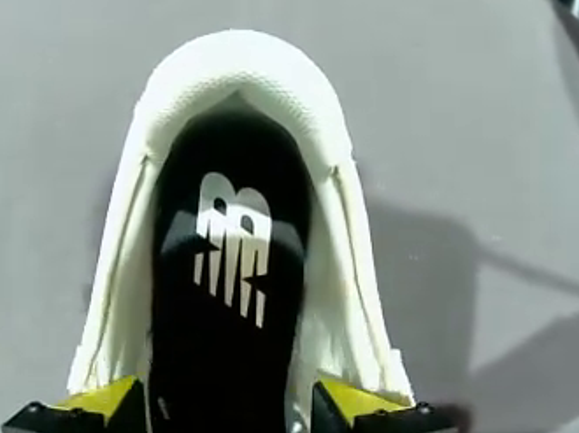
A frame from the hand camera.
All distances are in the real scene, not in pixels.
**Question:** need distance point (537,404) to point (425,251)
Reply in plain English.
**Answer:** It comes to 17.7 cm.

**Question:** Tell me the distance from the camera to point (544,388). Reply in plain English.
**Answer:** Roughly 22.3 cm.

**Question:** If I'm looking through this camera, how far away is point (132,9)? Reply in plain English.
**Answer:** 18.6 cm or so.

**Question:** Camera-to-point (537,404) range? Reply in plain English.
**Answer:** About 22.1 cm.

**Question:** In three-dimensional space, how far apart are point (476,155) and point (399,111)? Reply in plain English.
**Answer:** Straight line: 6.1 cm.

